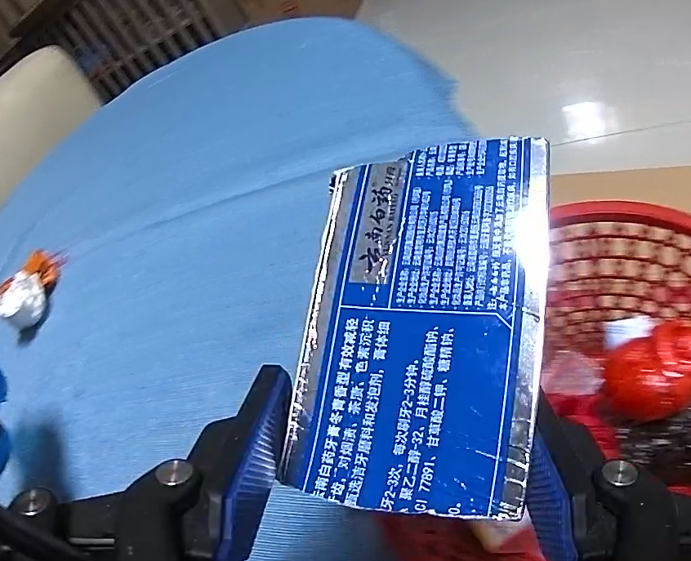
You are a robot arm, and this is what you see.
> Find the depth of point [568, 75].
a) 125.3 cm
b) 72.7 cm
a
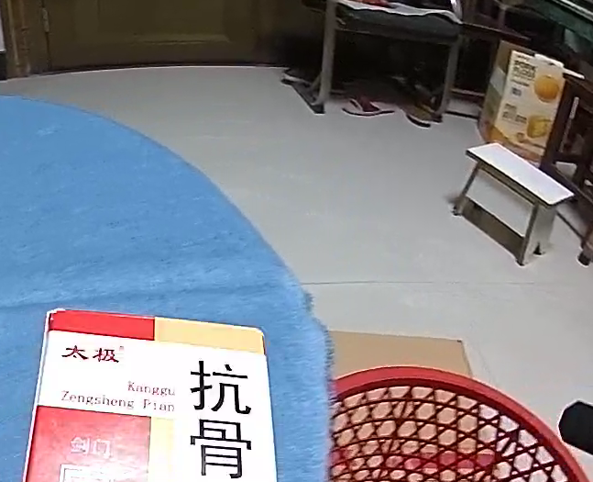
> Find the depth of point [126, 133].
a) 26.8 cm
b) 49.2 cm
b
